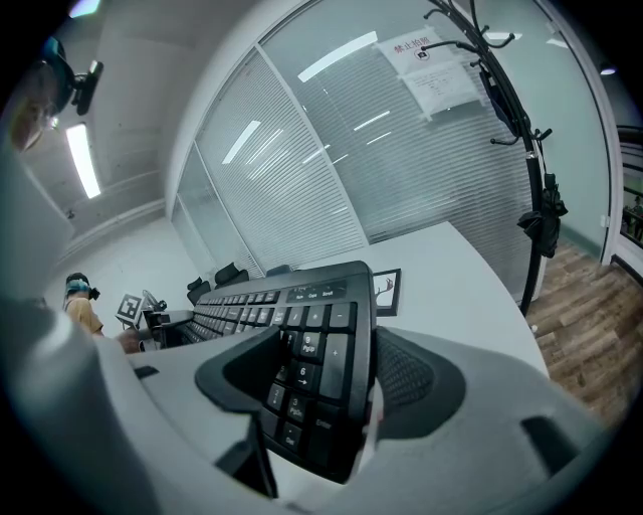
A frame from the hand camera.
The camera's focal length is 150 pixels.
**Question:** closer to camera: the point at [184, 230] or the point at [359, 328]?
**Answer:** The point at [359, 328]

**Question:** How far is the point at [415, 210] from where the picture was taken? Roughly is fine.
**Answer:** 68 cm

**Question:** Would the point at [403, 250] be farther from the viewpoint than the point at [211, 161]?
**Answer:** No

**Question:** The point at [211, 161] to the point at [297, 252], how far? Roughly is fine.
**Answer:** 121 cm

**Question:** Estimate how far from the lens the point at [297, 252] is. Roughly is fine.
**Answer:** 114 cm

